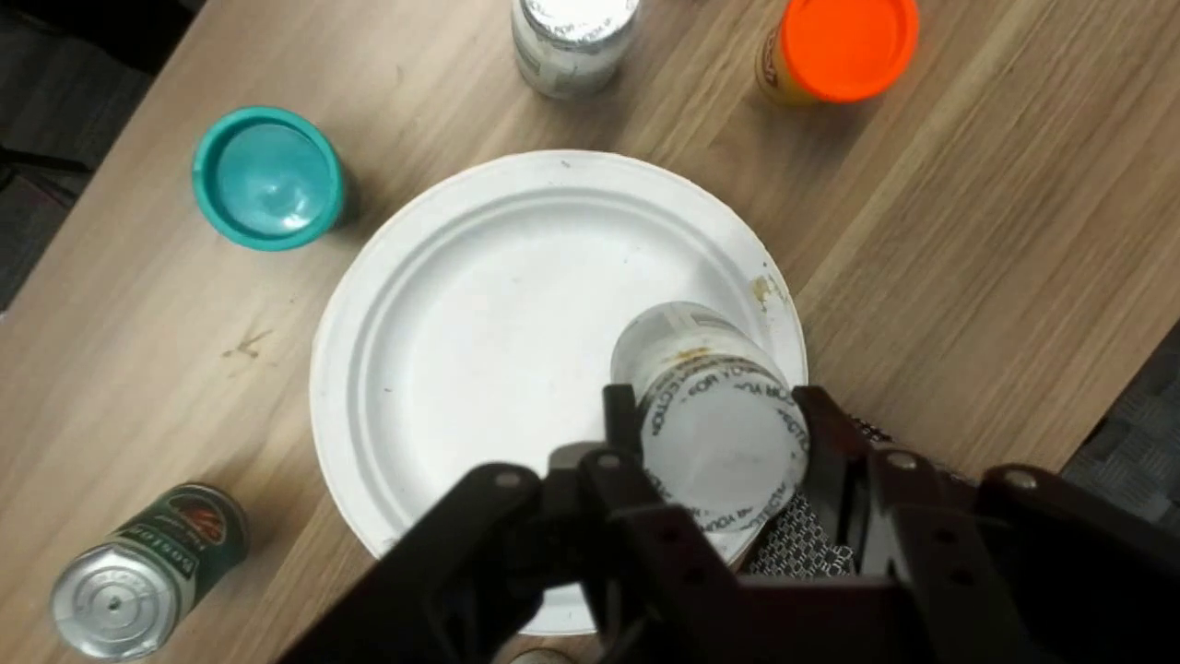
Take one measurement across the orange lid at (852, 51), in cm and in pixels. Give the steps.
Actual size ≈ 4.9 cm
Edges: (783, 51), (913, 51)
Size in pixels = 913 - 783 = 130 px
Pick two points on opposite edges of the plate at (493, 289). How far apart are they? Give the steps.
Actual size ≈ 20.3 cm
Edges: (310, 409), (750, 230)
Size in pixels = √((750 - 310)² + (409 - 230)²) = 475 px
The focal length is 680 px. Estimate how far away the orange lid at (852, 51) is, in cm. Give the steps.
Distance from the camera = focal length · actual size / size in pixels = 680 · 4.9 / 130 = 25.6 cm
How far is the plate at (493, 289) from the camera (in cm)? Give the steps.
Distance from the camera = focal length · actual size / size in pixels = 680 · 20.3 / 475 = 29.1 cm
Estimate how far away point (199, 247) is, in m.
0.292
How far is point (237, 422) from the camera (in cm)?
30.4
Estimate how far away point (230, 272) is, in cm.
29.5
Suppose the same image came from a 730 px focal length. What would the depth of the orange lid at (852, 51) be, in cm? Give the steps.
Distance from the camera = focal length · actual size / size in pixels = 730 · 4.9 / 130 = 27.5 cm
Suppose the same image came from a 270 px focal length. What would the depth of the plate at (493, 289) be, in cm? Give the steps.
Distance from the camera = focal length · actual size / size in pixels = 270 · 20.3 / 475 = 11.5 cm
